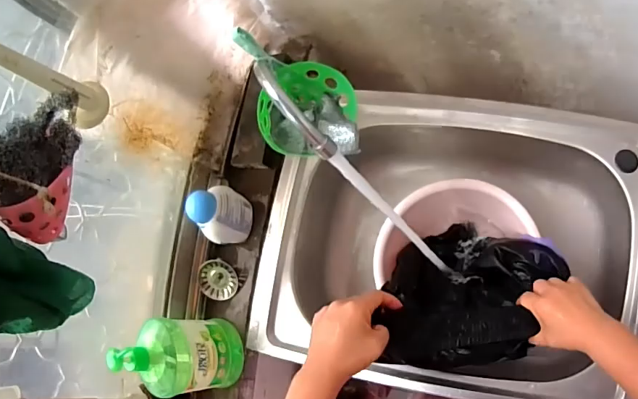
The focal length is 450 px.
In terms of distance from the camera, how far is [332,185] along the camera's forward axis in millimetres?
809

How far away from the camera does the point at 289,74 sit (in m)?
0.59

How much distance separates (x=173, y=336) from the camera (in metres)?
0.64

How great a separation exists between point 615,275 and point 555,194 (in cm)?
18.5

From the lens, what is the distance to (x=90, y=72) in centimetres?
54.1

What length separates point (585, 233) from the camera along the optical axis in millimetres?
651

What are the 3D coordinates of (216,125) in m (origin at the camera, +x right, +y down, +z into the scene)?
(-0.192, -0.137, 0.807)

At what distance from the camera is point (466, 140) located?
2.425ft

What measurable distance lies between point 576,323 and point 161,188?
2.107 feet

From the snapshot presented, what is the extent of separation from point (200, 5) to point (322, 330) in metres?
0.52

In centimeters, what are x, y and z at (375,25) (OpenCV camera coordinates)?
(9.0, -32.6, 79.0)

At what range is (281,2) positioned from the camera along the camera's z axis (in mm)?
778

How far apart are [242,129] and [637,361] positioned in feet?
2.36

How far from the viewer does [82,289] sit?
505mm

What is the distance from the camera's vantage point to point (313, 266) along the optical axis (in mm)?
788

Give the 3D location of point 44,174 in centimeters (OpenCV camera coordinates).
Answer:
(-29.6, -3.7, 41.0)
